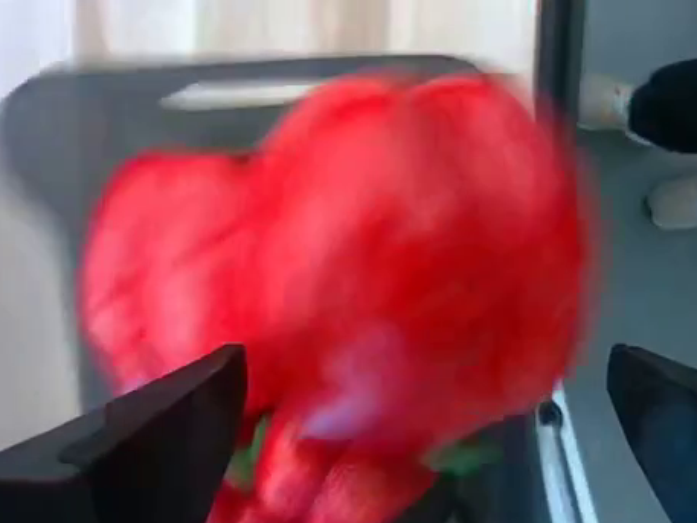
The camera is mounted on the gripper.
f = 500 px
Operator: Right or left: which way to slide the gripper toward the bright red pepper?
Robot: left
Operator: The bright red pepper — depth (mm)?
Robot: 112
